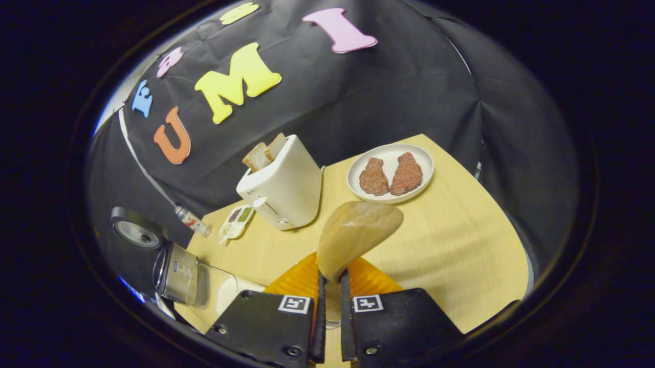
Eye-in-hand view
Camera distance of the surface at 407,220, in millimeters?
The depth is 254 millimeters.
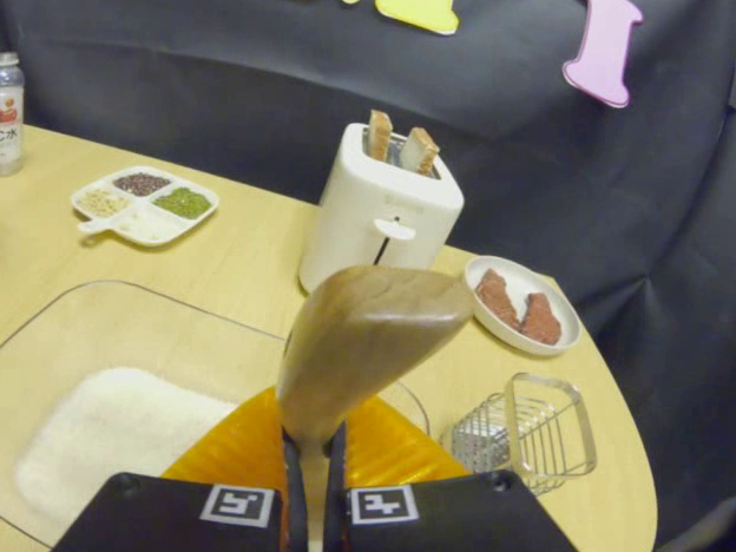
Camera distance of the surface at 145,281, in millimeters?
The depth is 317 millimeters.
